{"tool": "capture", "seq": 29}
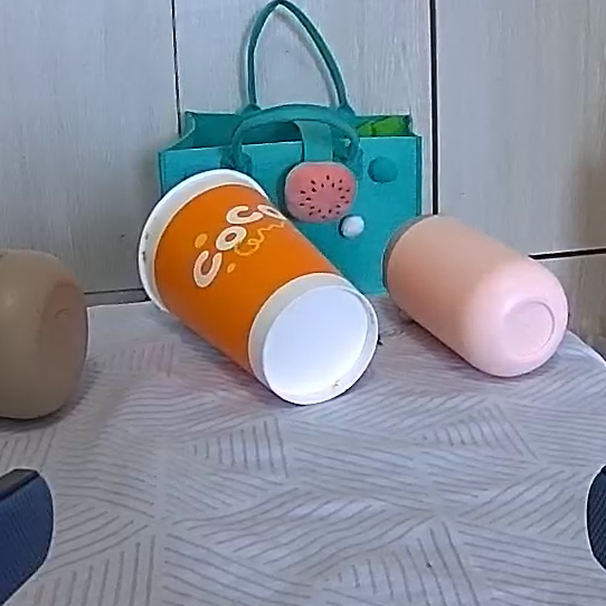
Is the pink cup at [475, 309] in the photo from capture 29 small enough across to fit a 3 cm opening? No
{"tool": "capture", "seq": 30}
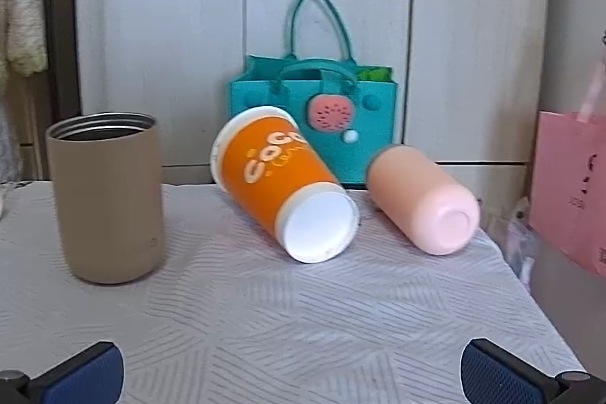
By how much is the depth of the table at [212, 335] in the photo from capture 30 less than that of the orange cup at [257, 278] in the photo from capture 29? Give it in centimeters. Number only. 7.8
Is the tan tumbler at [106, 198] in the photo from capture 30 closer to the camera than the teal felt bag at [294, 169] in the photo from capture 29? Yes
